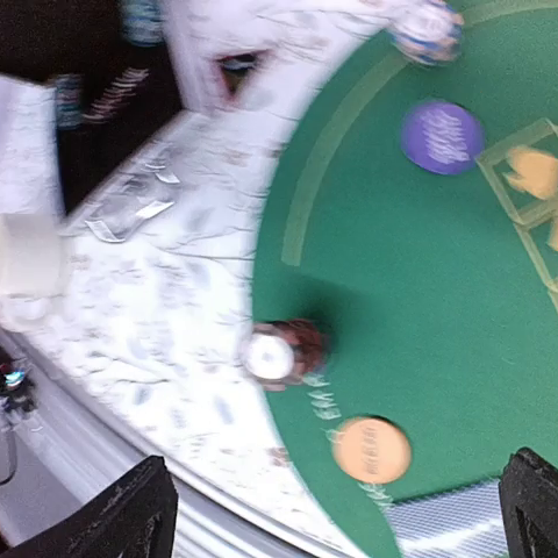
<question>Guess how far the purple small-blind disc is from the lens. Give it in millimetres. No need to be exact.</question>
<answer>224mm</answer>
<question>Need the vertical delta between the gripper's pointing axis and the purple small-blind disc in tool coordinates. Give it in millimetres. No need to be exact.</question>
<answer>up by 68mm</answer>
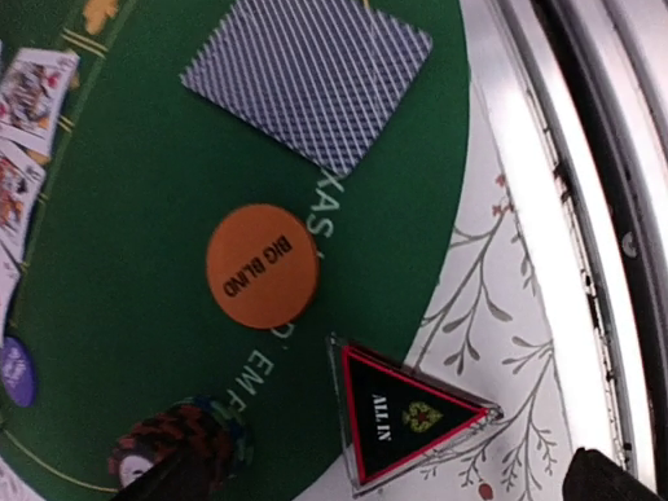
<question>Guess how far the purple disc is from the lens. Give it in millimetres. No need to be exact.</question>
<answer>209mm</answer>
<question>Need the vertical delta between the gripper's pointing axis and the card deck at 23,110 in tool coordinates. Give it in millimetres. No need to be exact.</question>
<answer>up by 83mm</answer>
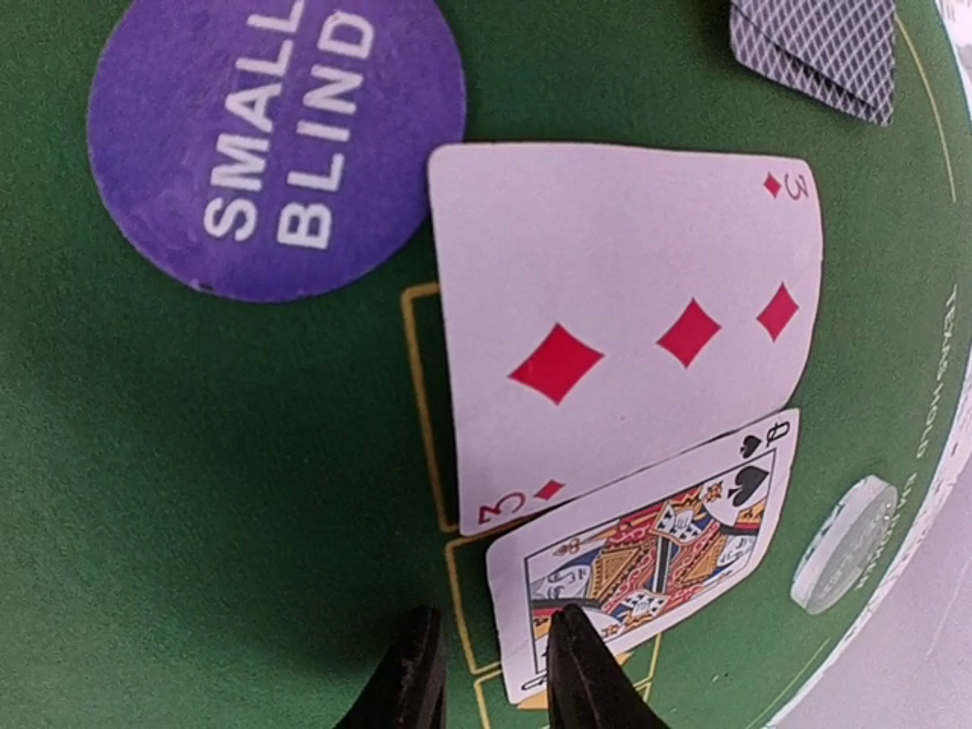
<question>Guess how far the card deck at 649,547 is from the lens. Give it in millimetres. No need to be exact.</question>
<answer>106mm</answer>
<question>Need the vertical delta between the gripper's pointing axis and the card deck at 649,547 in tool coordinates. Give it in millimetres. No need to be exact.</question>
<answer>up by 4mm</answer>
